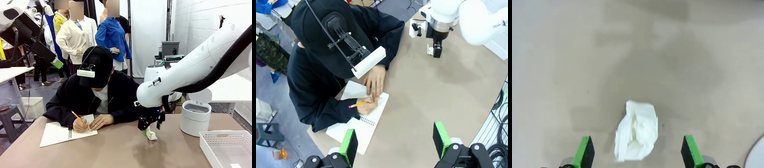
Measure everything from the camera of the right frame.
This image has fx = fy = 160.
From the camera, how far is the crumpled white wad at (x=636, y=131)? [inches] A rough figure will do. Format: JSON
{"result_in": 6}

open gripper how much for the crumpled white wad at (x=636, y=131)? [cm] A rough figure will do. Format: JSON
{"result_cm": 4}

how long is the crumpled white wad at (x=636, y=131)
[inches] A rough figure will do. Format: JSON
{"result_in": 2}

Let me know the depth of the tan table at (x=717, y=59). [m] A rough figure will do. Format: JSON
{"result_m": 0.15}

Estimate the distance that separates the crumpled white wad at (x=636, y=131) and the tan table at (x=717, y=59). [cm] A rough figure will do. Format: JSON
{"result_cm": 11}

